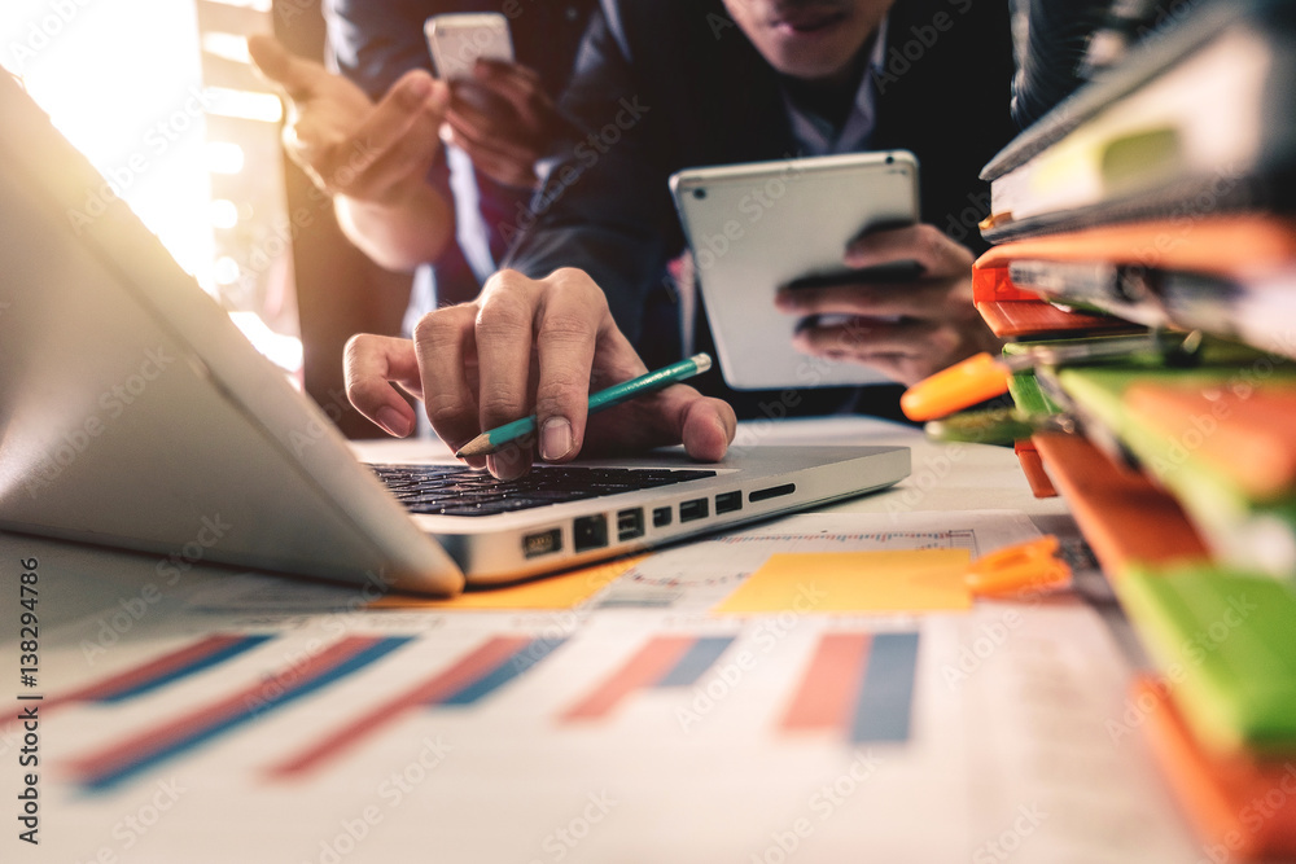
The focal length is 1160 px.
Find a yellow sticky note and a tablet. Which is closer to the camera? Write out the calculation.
Yellow sticky note: pixel (525, 591), depth ≈ 41.1 cm
Tablet: pixel (784, 249), depth ≈ 76.0 cm
Depths: 41.1 < 76.0
Closer: yellow sticky note
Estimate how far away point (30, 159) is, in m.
0.36
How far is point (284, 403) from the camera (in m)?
0.37
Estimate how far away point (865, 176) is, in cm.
69.5
